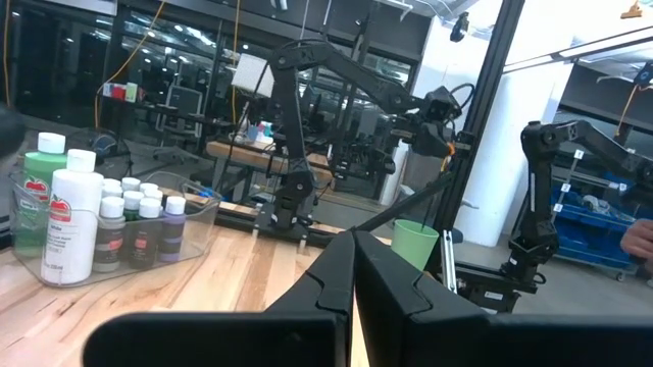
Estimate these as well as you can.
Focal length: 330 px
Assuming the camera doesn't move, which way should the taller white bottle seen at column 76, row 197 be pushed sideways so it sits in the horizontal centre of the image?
right
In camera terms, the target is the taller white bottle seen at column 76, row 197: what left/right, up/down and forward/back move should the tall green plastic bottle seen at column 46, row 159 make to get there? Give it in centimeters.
right 6.7 centimeters, down 4.7 centimeters, back 3.7 centimeters
